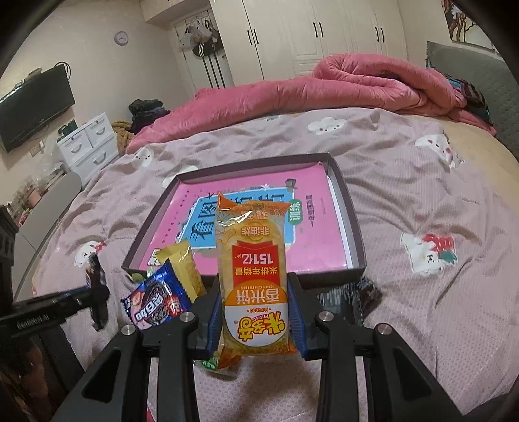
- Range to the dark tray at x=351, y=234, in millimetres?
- About 212 mm
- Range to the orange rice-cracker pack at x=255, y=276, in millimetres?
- About 100 mm
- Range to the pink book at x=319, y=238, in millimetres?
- About 231 mm
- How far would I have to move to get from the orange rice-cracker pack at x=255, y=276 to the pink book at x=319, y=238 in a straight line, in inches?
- About 6.0 in
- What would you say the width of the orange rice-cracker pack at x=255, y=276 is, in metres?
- About 0.035 m
